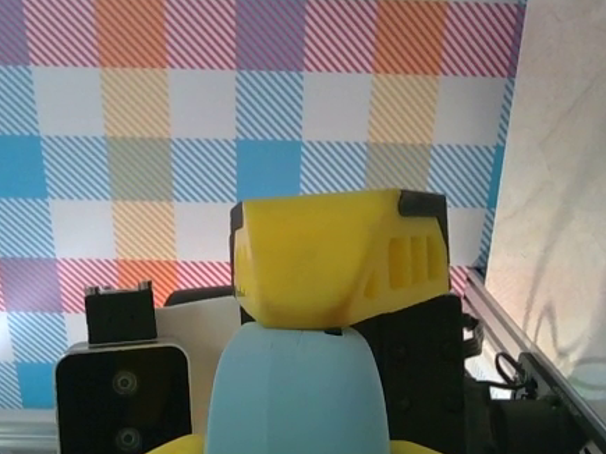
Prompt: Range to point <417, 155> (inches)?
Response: 29.5 inches

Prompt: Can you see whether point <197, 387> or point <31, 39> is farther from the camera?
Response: point <31, 39>

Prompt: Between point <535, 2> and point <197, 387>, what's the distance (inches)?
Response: 24.0 inches

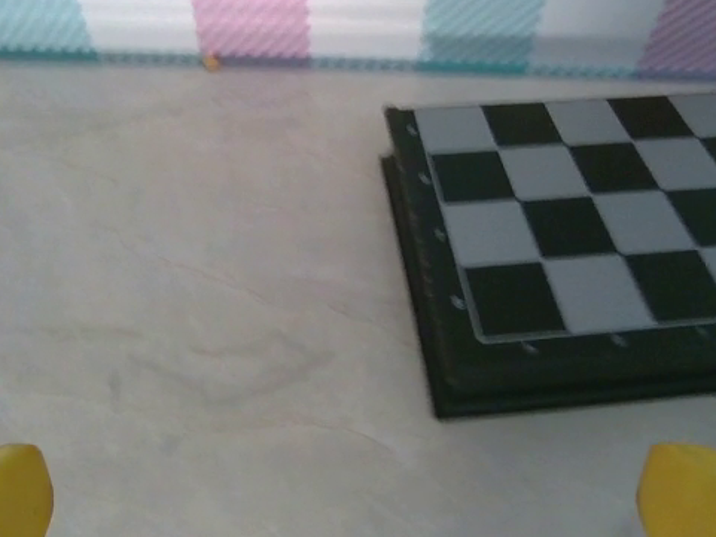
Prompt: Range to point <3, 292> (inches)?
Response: 12.1 inches

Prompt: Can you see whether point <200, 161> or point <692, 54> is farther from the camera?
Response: point <692, 54>

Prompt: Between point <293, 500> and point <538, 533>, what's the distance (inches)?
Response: 4.1 inches

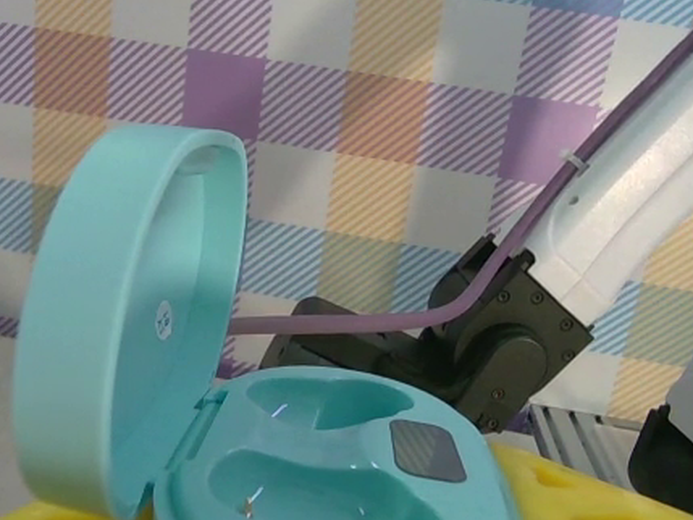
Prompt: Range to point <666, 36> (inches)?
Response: 24.9 inches

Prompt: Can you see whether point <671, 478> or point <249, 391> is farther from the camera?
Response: point <671, 478>

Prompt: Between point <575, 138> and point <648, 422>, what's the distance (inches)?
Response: 13.4 inches

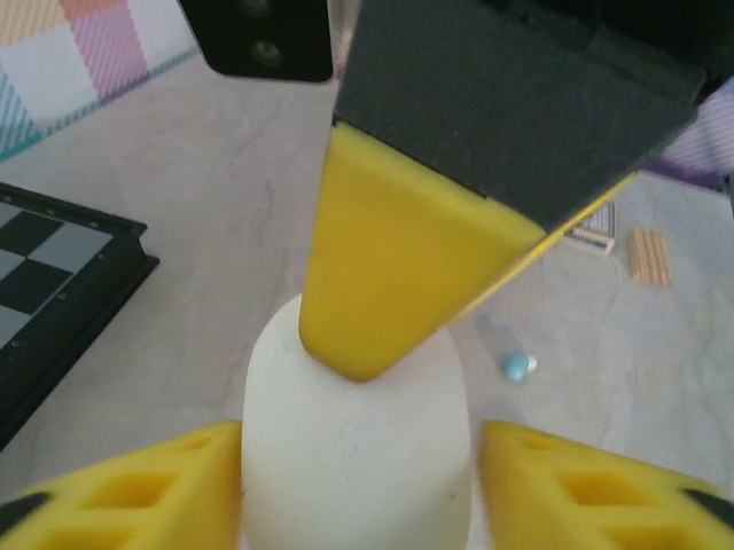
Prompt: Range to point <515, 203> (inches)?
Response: 2.3 inches

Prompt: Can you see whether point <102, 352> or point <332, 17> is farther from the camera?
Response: point <102, 352>

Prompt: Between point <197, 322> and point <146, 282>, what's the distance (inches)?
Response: 2.4 inches

